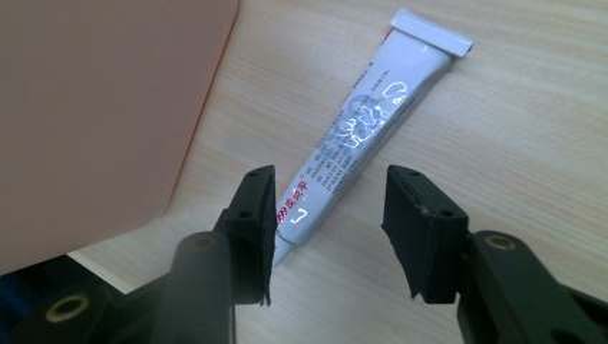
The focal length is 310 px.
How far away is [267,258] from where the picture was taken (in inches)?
3.20

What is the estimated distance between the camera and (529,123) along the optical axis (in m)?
0.132

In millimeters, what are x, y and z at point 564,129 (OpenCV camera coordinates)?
(109, -18, 129)

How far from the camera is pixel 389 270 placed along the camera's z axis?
152 millimetres

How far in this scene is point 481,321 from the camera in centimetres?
6.3

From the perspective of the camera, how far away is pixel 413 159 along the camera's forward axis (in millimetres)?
145

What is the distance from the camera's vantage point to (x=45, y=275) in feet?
0.969

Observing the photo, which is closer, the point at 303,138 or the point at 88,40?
the point at 88,40

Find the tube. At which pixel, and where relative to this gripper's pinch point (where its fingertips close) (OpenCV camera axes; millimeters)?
(363, 141), offset (17, -20, 23)

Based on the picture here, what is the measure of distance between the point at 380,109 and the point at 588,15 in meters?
0.089

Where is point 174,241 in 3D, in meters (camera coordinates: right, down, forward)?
(-0.076, 0.041, 0.182)

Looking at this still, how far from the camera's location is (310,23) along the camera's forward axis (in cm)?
15.3

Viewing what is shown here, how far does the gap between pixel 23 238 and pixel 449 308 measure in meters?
0.173

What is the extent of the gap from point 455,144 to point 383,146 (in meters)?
0.032

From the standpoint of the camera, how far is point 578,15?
12.5 centimetres

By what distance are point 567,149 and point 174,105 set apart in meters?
0.173

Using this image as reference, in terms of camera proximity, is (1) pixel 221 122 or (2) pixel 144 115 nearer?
(2) pixel 144 115

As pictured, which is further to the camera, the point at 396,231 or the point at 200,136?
the point at 200,136
